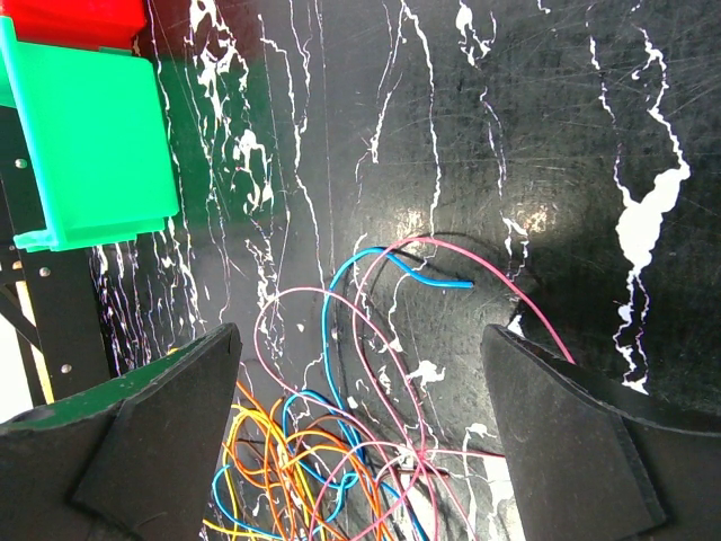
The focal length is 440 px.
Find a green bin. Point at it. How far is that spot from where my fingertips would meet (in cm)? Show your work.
Where the fingertips would meet: pixel (359, 333), depth ≈ 14.9 cm
Green bin: pixel (88, 106), depth ≈ 25.7 cm
Ahead = object depth - fingertip depth = 25.7 - 14.9 = 10.8 cm
Right of the fingertips ≈ -16.1 cm
Down from the fingertips ≈ -11.9 cm
Total distance = sqrt(ahead^2 + right^2 + down^2) = sqrt(10.8^2 + (-16.1)^2 + (-11.9)^2) = 22.7 cm
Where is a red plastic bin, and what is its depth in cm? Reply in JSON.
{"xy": [91, 25], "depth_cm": 26.6}
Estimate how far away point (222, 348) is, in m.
0.128
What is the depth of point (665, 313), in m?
0.121
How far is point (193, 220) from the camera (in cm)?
29.8
